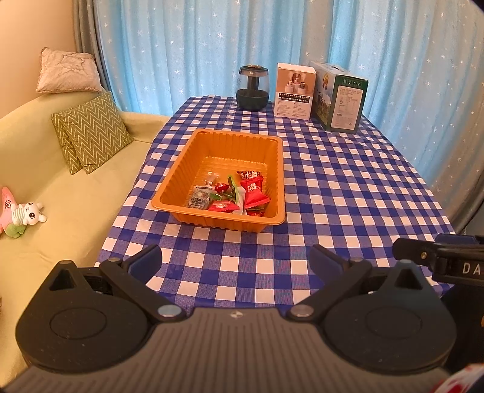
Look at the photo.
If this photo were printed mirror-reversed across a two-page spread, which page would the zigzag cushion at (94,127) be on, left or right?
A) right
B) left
A
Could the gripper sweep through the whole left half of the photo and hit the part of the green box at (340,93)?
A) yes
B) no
B
